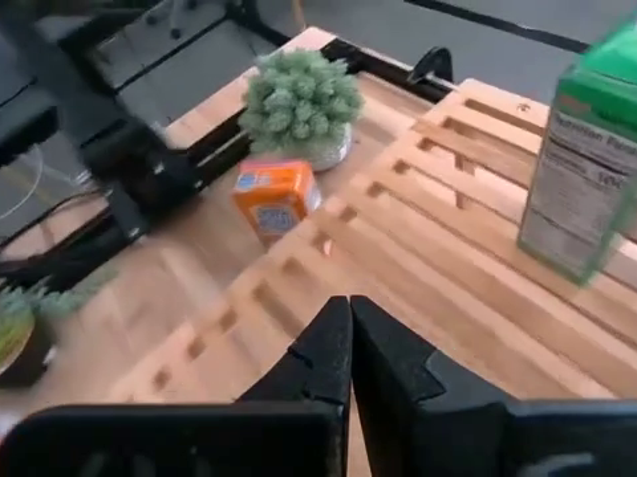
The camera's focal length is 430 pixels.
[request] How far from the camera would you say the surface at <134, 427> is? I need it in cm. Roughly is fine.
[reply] 3
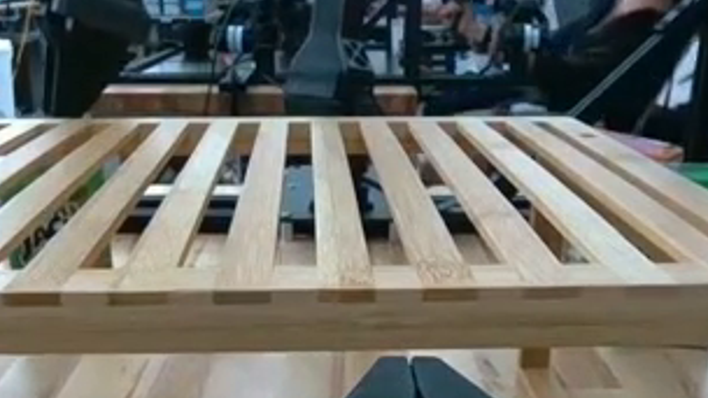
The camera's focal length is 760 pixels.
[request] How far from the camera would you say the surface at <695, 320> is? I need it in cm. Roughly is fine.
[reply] 22
